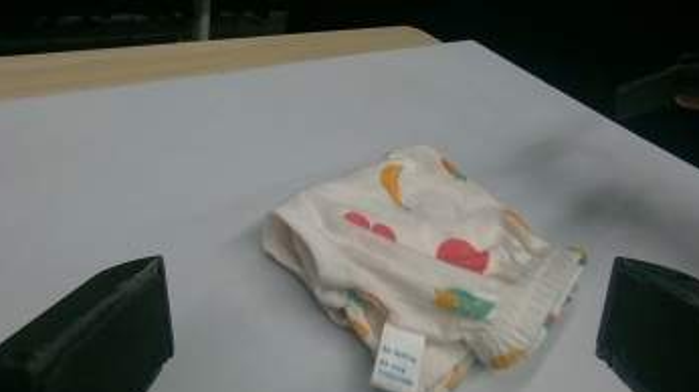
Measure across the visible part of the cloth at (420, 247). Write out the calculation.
Physical size ≈ 13.6 cm
Opposite edges: (348, 174), (525, 355)
Size in the image = √((525 − 348)² + (355 − 174)²) = 253 px
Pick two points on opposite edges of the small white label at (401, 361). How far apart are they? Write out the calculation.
Physical size ≈ 2.0 cm
Opposite edges: (376, 356), (420, 365)
Size in the image = √((420 − 376)² + (365 − 356)²) = 45 px
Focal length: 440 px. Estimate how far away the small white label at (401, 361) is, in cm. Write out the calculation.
Distance from the camera = focal length × physical size / size in the image = 440 × 2.0 / 45 = 19.6 cm
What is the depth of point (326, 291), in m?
0.203
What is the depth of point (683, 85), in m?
0.309
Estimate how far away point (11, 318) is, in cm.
17.4
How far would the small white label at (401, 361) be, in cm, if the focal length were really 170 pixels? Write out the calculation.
Distance from the camera = focal length × physical size / size in the image = 170 × 2.0 / 45 = 7.6 cm
